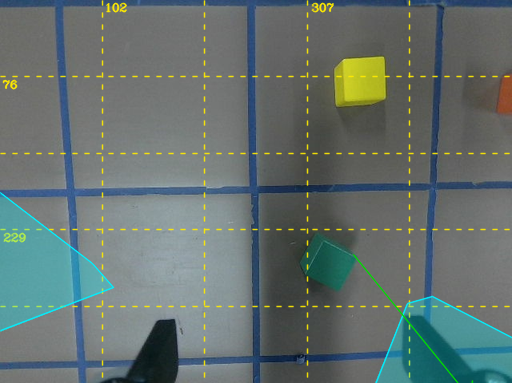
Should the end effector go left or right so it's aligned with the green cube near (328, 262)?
right
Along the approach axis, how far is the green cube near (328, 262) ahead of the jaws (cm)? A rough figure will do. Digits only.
29
